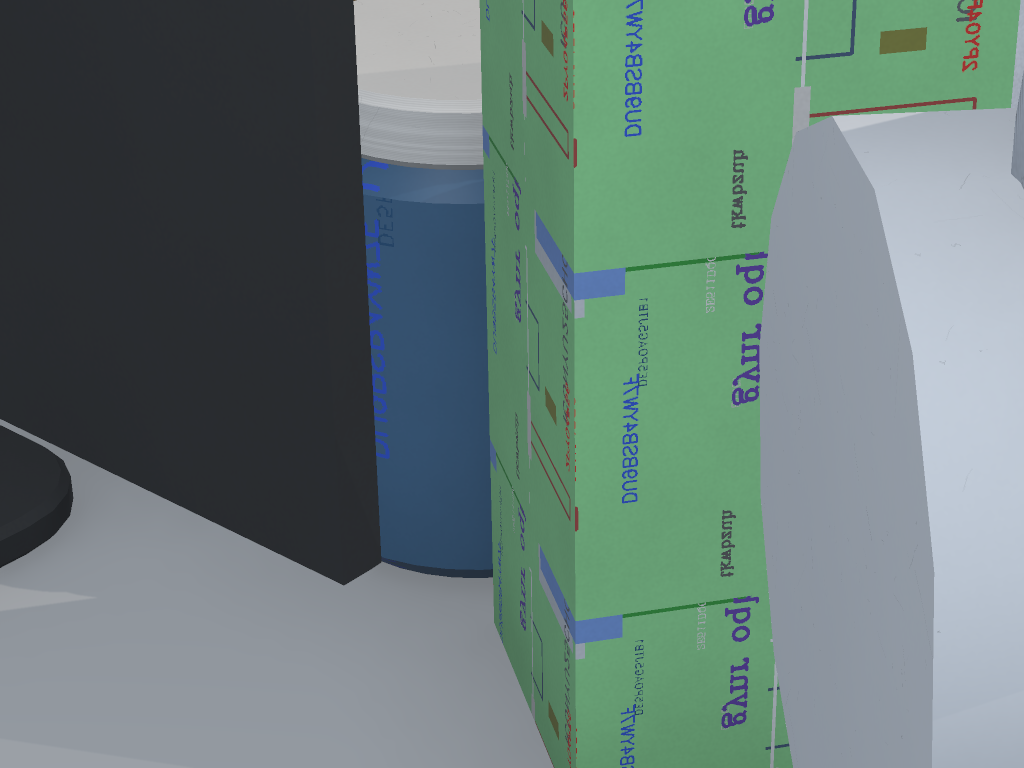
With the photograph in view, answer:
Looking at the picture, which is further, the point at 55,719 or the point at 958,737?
the point at 55,719

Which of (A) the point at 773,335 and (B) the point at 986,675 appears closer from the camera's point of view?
(B) the point at 986,675

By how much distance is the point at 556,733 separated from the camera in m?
0.440

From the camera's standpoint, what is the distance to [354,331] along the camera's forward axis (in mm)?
322

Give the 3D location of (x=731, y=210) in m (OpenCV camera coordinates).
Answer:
(0.036, -0.029, 0.381)

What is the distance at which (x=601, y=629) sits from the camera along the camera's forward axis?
1.356 feet

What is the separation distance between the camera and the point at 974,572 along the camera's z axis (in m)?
0.239

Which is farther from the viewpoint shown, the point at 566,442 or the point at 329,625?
the point at 329,625

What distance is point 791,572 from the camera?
1.053ft

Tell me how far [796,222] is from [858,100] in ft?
0.260

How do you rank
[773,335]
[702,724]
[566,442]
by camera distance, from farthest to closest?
[702,724], [566,442], [773,335]

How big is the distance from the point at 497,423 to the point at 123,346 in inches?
4.86

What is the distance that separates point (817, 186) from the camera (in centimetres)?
28.9

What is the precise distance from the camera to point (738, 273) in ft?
1.268

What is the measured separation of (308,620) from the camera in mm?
495

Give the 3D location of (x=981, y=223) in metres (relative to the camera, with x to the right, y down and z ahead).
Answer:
(0.052, -0.018, 0.255)

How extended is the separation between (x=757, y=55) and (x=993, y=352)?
135mm

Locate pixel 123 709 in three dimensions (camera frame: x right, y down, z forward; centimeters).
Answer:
(-7.9, 6.6, 46.8)

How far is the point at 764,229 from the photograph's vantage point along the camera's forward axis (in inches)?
15.11

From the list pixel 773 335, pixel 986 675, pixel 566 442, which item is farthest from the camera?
pixel 566 442

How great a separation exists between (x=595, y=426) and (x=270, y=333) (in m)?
0.084

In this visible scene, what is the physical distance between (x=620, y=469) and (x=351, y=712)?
9.9 centimetres

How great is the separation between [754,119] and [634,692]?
0.365 feet
